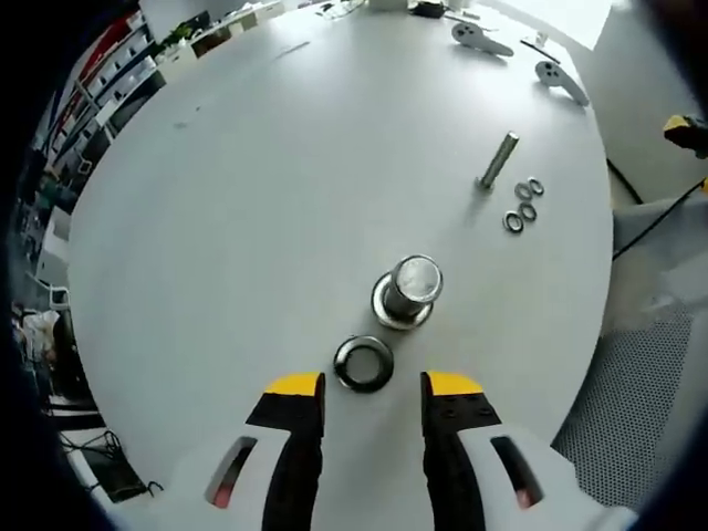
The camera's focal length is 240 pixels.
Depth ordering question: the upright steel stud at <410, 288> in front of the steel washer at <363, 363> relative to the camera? yep
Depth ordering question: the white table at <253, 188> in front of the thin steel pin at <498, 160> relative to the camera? nope
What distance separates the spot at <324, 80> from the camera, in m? around 0.229 m
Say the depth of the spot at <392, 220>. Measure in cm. around 16.6 cm
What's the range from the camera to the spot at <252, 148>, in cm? around 19.5 cm
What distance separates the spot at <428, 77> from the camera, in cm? around 22.6 cm
